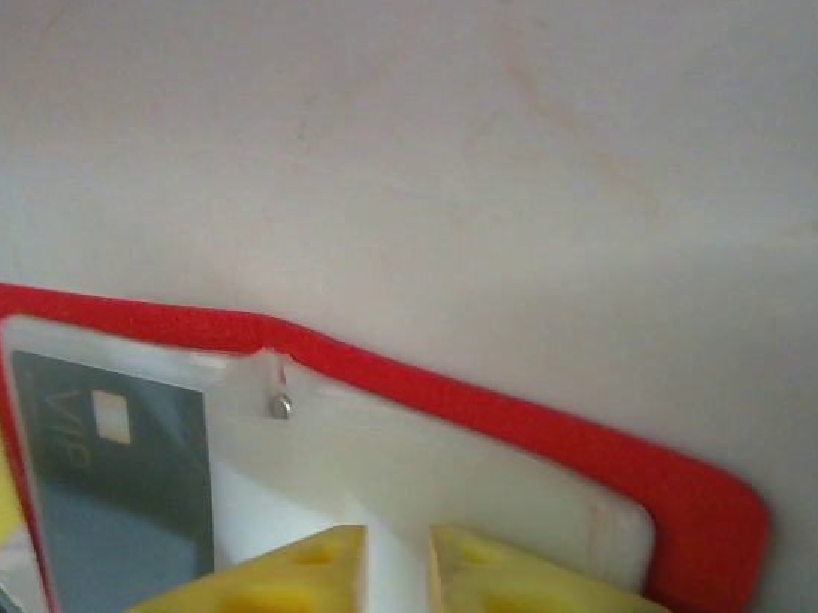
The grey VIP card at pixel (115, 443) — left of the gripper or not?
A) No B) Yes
B
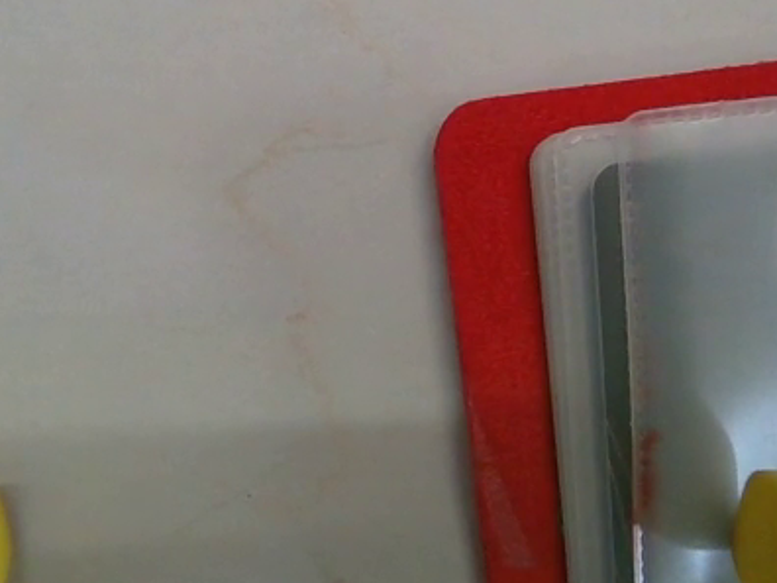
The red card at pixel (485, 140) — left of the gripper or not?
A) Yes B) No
B
